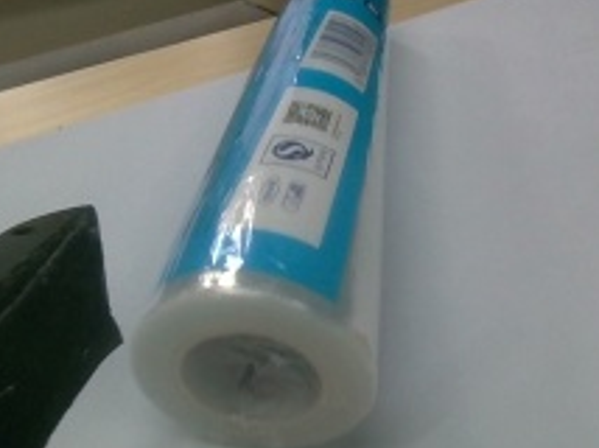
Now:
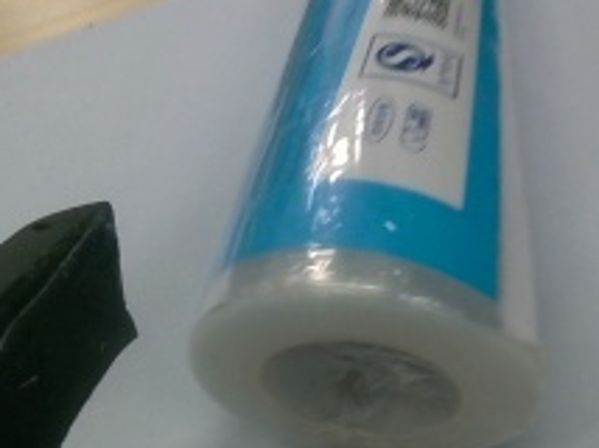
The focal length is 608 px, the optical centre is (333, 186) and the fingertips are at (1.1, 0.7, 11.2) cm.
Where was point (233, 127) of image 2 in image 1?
[177, 206]
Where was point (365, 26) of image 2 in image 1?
[268, 129]
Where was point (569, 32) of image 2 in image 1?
[448, 135]
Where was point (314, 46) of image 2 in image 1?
[233, 142]
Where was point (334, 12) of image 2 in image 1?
[251, 119]
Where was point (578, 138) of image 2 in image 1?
[447, 215]
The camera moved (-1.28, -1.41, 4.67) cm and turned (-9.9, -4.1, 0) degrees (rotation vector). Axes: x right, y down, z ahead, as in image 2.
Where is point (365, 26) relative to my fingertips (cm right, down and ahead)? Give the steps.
Same point in image 1: (268, 129)
Lens distortion: small
Corrected for the turn = (268, 129) rotated by (9.9, 4.1, 0) degrees = (310, 21)
Disparity in x = 310 - 365 = -55 px
Pixels from centre = 310 - 333 = -23 px
Depth = (focal length * move right - pixels from centre * move ahead) / disparity = (608 * (-1.28) - (-23) * 4.67) / (-55) = (-778.24 - (-107.41)) / (-55) = -670.83 / (-55) = 12.2 cm
Right of the camera = (x - centre x) * depth / focal length = (365 - 333) * 12.2 / 608 = 0.6 cm
Down from the camera = (y - centre y) * depth / focal length = (26 - 186) * 12.2 / 608 = -3.2 cm
Offset = (right, down, depth) - fingertips = (0.6, -3.2, 12.2) - (1.1, 0.7, 11.2) = (-0.5, -3.9, 1.0) cm
Would closing now pinch that exact spot? no
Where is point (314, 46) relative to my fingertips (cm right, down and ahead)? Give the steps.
Same point in image 1: (233, 142)
Lens distortion: small
Corrected for the turn = (233, 142) rotated by (9.9, 4.1, 0) degrees = (275, 35)
Disparity in x = 275 - 314 = -39 px
Pixels from centre = 275 - 333 = -58 px
Depth = (focal length * move right - pixels from centre * move ahead) / disparity = (608 * (-1.28) - (-58) * 4.67) / (-39) = (-778.24 - (-270.86)) / (-39) = -507.38 / (-39) = 13.0 cm
Right of the camera = (x - centre x) * depth / focal length = (314 - 333) * 13.0 / 608 = -0.4 cm
Down from the camera = (y - centre y) * depth / focal length = (46 - 186) * 13.0 / 608 = -3.0 cm
Offset = (right, down, depth) - fingertips = (-0.4, -3.0, 13.0) - (1.1, 0.7, 11.2) = (-1.5, -3.7, 1.8) cm
Would closing now pinch that exact spot? no
